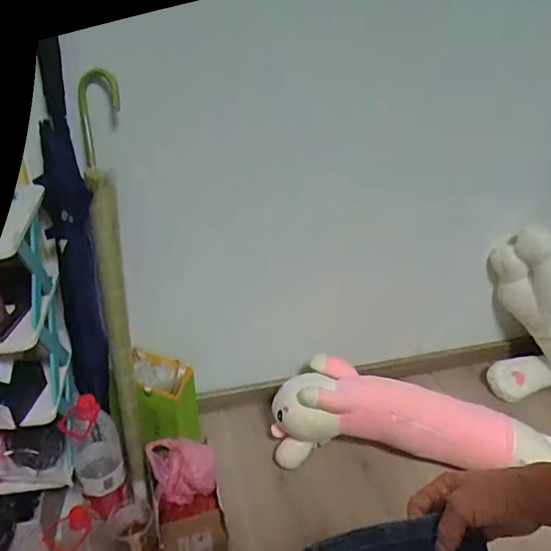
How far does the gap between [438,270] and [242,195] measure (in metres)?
0.688

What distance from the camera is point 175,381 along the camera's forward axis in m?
1.085

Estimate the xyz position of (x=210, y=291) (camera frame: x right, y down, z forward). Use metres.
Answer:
(-0.239, 0.060, 1.879)

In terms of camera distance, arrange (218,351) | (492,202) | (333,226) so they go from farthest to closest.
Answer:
(218,351)
(333,226)
(492,202)

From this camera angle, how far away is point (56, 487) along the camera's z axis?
0.965 m

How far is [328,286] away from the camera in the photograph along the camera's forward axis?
72.91 inches

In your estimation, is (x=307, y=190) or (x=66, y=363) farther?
(x=307, y=190)

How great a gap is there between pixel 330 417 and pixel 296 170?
601mm

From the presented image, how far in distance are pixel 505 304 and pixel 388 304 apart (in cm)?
47.0

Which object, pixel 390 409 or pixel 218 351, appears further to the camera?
pixel 218 351

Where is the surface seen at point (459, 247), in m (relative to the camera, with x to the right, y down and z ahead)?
(0.551, -0.084, 1.538)

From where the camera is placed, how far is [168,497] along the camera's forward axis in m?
1.004

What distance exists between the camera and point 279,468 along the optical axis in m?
1.199

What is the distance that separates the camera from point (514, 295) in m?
1.407

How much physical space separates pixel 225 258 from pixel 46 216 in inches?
35.71

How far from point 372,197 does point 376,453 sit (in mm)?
630

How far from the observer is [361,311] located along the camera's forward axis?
190.2 cm

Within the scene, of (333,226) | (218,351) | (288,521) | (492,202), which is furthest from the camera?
(218,351)

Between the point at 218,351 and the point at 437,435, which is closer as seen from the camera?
the point at 437,435

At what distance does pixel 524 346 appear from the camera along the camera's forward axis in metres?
1.560

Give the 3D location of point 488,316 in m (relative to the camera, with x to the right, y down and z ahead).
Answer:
(0.760, 0.146, 1.834)

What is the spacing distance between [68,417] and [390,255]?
101.8 cm

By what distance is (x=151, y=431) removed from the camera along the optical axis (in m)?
1.043
